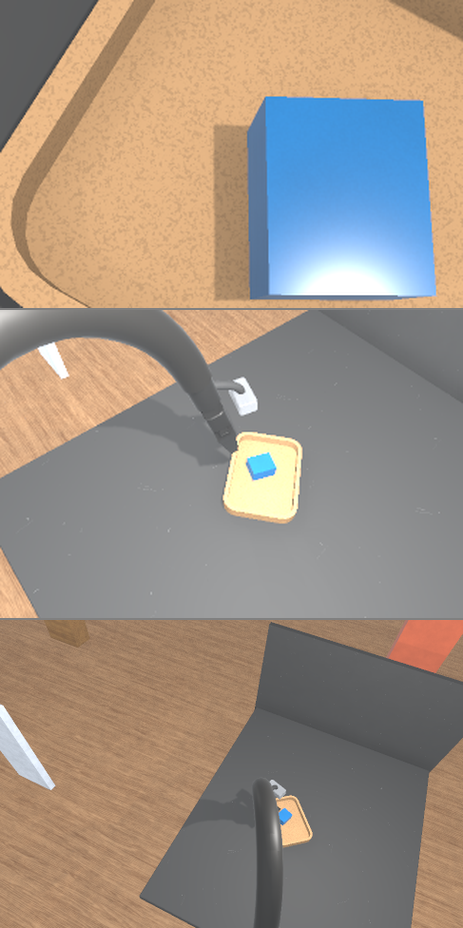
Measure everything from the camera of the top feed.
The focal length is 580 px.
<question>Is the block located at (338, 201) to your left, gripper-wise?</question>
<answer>no</answer>
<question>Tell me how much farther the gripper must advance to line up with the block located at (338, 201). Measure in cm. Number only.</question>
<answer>5.4</answer>
